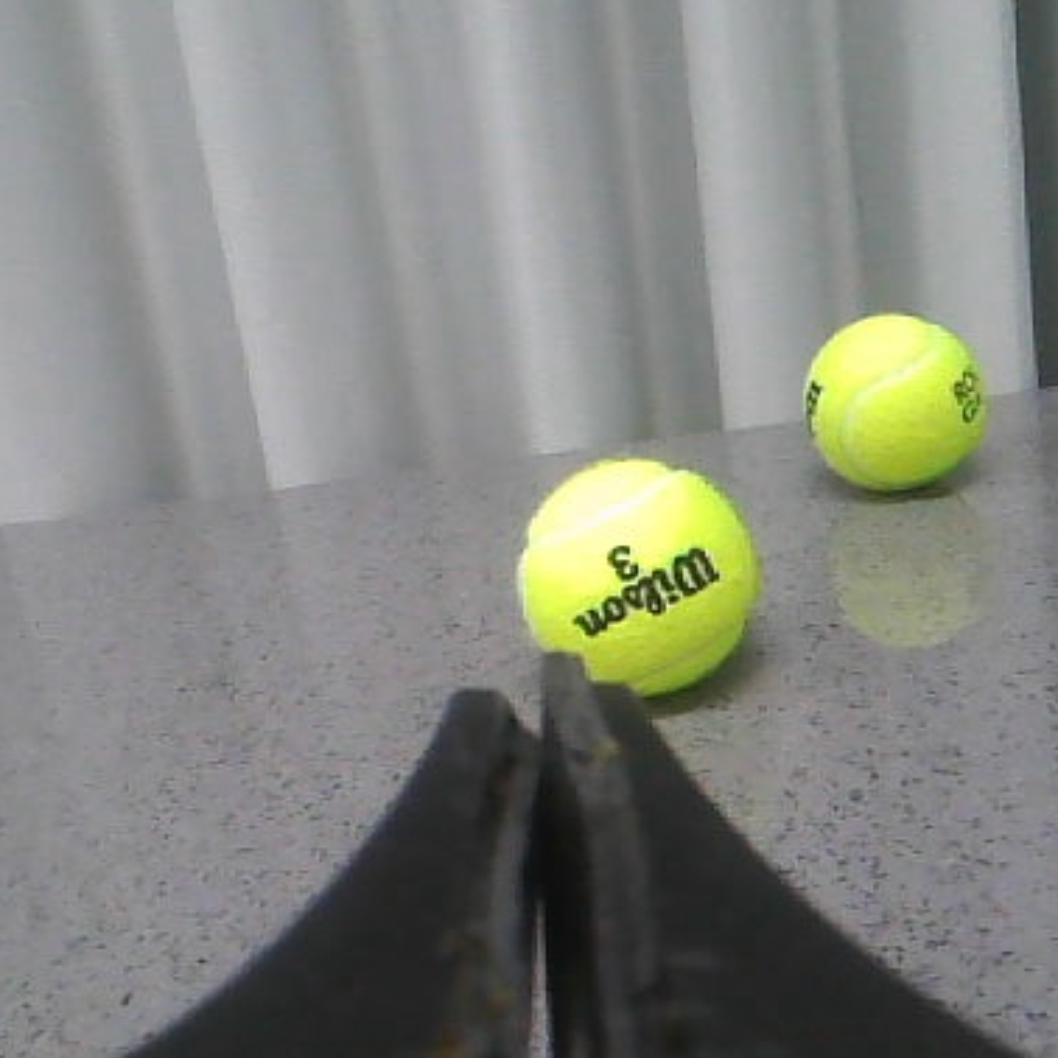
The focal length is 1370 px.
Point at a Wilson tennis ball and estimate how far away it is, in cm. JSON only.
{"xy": [639, 575], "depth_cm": 36.4}
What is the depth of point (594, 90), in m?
0.642
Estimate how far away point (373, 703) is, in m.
0.420
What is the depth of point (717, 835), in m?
0.091
